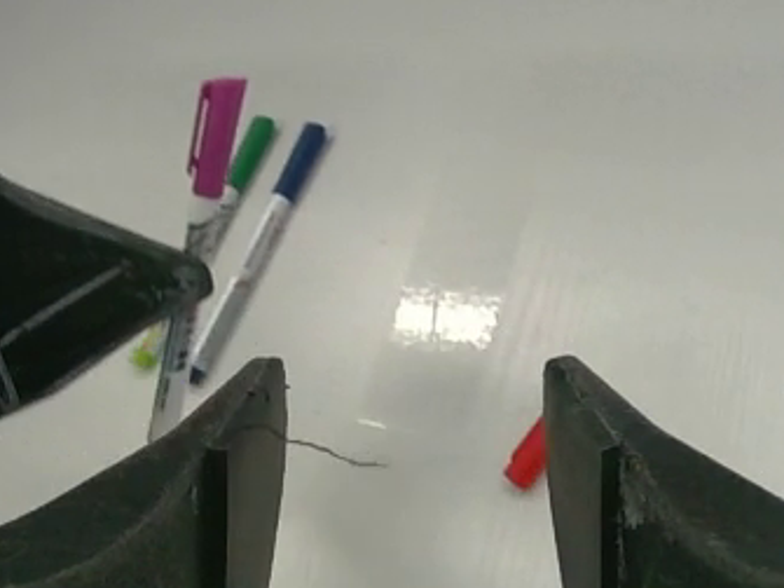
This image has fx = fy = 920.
Query: Horizontally, is the gripper to the left or right of the blue-capped pen at (x=307, y=148) in the frame?
1. left
2. right
Result: 2. right
Query: Which way across the photo must the red cap at (x=527, y=465) be dragged so that it reaches the green-capped pen at (x=260, y=132)? Choose right or left.
1. right
2. left
Result: 2. left
Query: With respect to the picture, does the green-capped pen at (x=260, y=132) head down or up to reach the red cap at (x=527, y=465)?
1. down
2. up
Result: 1. down
Query: Relative to the photo, should the red cap at (x=527, y=465) be pushed down or up so it arrives at the blue-capped pen at (x=307, y=148)?
1. up
2. down
Result: 1. up
